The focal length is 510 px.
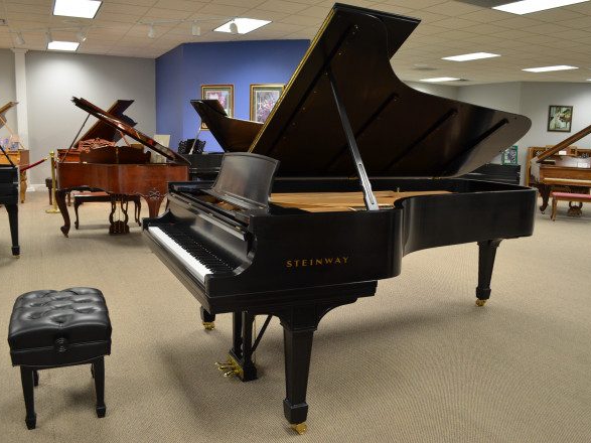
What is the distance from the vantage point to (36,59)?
1075 cm

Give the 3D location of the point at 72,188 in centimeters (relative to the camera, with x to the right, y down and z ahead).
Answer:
(-243, -36, 552)

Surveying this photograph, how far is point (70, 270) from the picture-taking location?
183 inches

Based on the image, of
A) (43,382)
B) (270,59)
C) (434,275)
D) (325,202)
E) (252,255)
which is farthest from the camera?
(270,59)

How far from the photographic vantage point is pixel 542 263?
5.45m

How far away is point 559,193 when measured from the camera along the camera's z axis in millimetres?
8427

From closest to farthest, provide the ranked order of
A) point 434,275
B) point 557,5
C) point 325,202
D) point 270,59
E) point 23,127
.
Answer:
1. point 325,202
2. point 434,275
3. point 557,5
4. point 270,59
5. point 23,127

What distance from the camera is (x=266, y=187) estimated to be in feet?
7.15

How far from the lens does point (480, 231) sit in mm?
3214

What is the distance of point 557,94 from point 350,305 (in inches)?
498

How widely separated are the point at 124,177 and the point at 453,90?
13.6 meters

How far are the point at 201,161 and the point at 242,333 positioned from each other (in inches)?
195

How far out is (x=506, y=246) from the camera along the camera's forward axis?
6.32 m

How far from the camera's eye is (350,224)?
81.1 inches

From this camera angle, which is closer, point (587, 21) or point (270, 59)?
point (587, 21)

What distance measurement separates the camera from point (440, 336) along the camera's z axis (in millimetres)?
3333

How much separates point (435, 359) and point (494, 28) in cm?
628

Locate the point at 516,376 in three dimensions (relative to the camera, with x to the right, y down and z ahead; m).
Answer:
(1.22, 0.85, 2.78)

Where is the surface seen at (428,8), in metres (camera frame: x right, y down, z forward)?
(1.72, -2.76, 6.56)

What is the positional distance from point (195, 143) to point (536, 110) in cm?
1033

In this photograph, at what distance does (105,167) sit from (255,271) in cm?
373

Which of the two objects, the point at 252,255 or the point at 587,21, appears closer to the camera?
the point at 252,255

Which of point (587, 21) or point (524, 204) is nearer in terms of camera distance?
point (524, 204)
